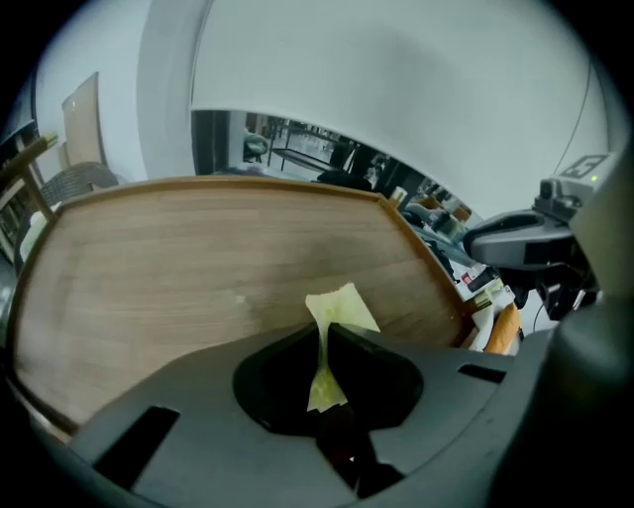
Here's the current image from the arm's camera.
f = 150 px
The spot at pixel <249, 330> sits 9.6 cm from the camera.
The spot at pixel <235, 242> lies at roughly 13.7 cm from the camera.
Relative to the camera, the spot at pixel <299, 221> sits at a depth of 18.3 cm.
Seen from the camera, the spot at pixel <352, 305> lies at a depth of 12.3 cm.
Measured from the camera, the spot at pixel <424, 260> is 21.0 cm away.
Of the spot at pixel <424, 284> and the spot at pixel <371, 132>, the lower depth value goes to the spot at pixel <424, 284>.
